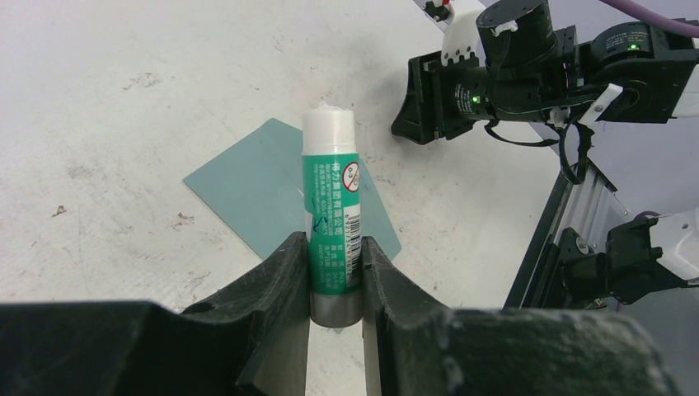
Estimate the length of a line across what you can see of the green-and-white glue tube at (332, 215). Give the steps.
True size ~ 1.8 cm
Edges: (306, 216), (360, 215)
Apparent size = sqrt((360 - 306)**2 + (216 - 215)**2) = 54 px
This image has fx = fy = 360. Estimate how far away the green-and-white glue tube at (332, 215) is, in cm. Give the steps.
Distance = focal length * true size / apparent size = 360 * 1.8 / 54 = 12.0 cm
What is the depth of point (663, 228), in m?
0.425
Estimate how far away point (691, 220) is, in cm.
40.0
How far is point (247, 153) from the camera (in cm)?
39.5
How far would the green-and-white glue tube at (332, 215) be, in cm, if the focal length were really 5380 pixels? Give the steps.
Distance = focal length * true size / apparent size = 5380 * 1.8 / 54 = 179.3 cm
